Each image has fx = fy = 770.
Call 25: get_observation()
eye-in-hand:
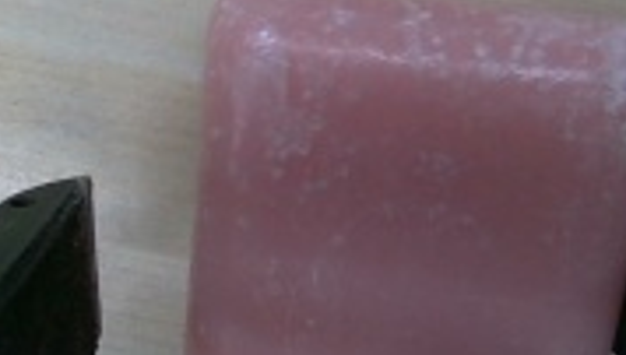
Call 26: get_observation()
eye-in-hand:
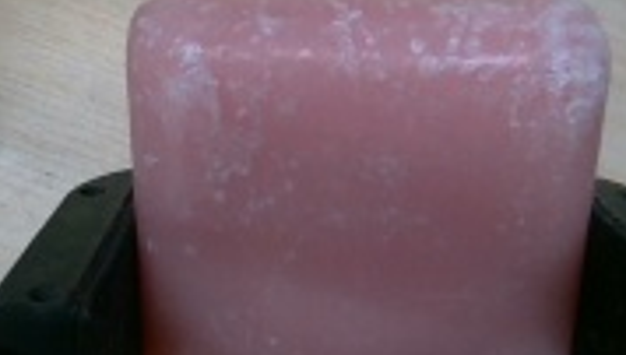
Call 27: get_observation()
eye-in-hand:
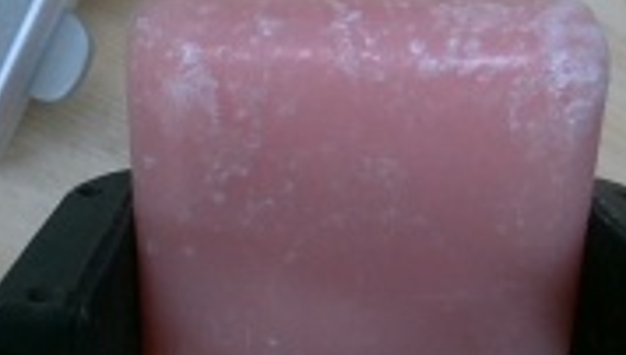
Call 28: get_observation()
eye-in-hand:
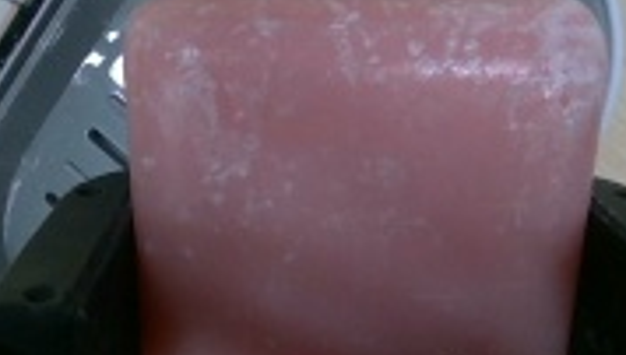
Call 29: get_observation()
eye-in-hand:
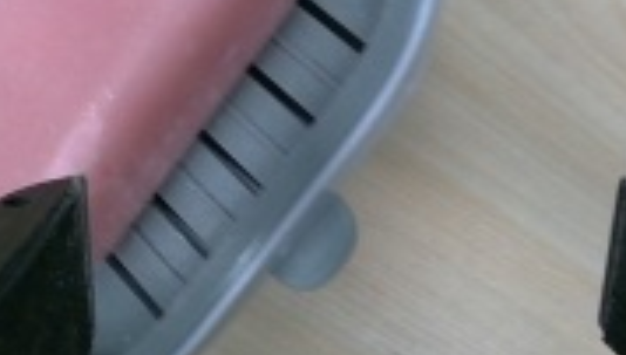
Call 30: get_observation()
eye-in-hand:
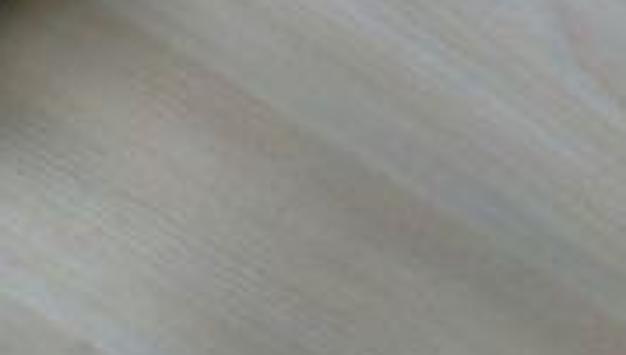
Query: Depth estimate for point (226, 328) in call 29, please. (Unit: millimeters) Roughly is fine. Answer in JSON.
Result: {"estimate_mm": 205}
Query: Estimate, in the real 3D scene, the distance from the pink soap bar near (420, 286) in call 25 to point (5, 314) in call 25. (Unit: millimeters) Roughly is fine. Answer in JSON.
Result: {"estimate_mm": 43}
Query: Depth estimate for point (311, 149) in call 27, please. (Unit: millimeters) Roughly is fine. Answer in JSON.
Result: {"estimate_mm": 80}
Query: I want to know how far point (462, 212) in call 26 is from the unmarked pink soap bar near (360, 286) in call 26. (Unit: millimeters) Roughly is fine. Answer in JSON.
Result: {"estimate_mm": 14}
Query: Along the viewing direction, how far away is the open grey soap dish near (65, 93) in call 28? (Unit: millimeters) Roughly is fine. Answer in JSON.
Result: {"estimate_mm": 141}
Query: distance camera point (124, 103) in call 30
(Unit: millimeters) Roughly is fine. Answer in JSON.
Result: {"estimate_mm": 204}
